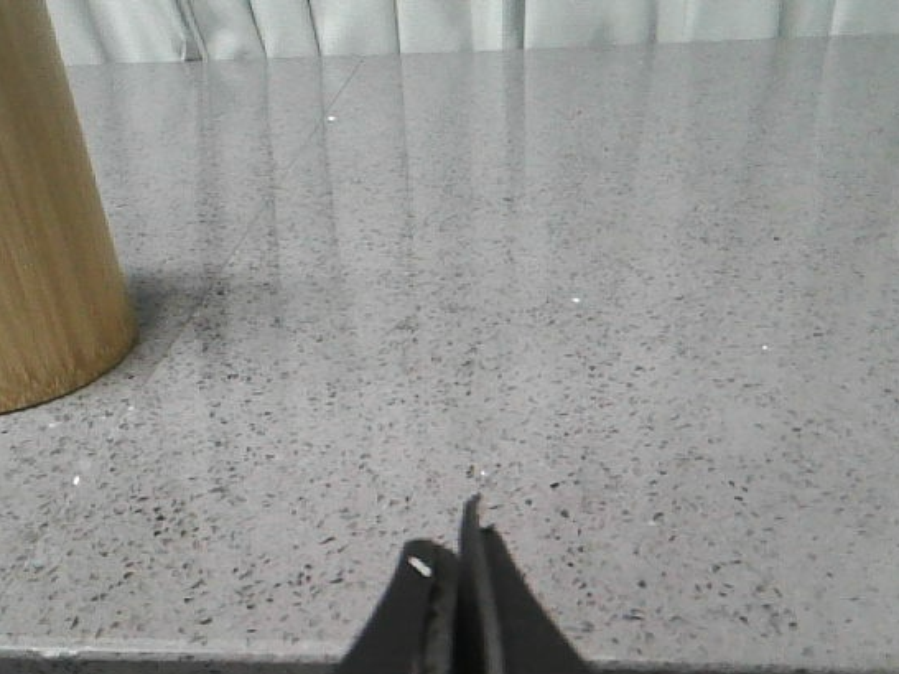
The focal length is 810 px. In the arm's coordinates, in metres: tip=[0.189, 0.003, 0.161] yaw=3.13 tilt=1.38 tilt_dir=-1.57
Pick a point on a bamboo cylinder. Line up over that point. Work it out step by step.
Bamboo cylinder: at (2, 205)
Spot straight below the gripper: below the image
Error right in the image ≈ -0.128 m
Error up in the image ≈ 0.143 m
Image right, in the arm's axes = (cos(yaw), sin(yaw)) = (cos(3.13), sin(3.13)) = (-1.000, 0.012)
Image up, in the arm's axes = (-sin(yaw), cos(yaw)) = (-0.012, -1.000)
Move = error right · image right + error up · image up = -0.128 · (-1.000, 0.012) + 0.143 · (-0.012, -1.000) = (0.126, -0.145) m
Target = tip + move = (0.189, 0.003) + (0.126, -0.145) = (0.315, -0.142) m
Length of the move = √(0.126² + (-0.145)²) = 0.192 m
Already lined up (within 0.02 m)? 0.192 ≥ 0.02, so no
